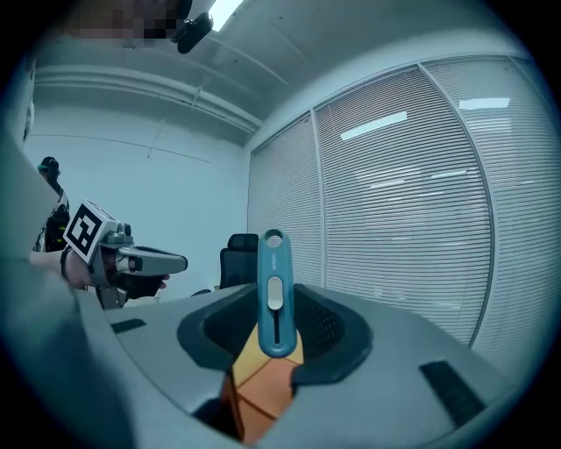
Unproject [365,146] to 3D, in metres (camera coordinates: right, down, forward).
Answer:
(0.596, -0.527, 0.755)

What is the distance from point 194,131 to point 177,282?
2.100m

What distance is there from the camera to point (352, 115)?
812mm

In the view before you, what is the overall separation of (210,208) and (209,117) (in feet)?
5.009

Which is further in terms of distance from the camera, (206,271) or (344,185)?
(206,271)

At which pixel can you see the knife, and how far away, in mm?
(275, 295), 90 mm

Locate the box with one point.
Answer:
(262,386)

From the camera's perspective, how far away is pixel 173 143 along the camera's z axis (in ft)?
4.395

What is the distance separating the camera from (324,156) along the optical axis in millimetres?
996

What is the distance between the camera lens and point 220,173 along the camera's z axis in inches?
70.83

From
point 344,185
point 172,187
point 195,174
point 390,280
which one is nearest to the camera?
point 390,280

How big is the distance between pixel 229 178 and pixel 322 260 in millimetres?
1729

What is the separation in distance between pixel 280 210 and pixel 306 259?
21.62 inches

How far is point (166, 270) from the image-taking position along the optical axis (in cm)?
14.6

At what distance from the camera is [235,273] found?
1.271m

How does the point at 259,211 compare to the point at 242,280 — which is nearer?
the point at 242,280

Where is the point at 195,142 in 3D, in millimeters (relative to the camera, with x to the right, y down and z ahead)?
(-1218, -1139, 1548)

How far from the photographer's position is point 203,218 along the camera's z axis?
5.286ft

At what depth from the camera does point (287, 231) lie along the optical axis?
4.094 ft
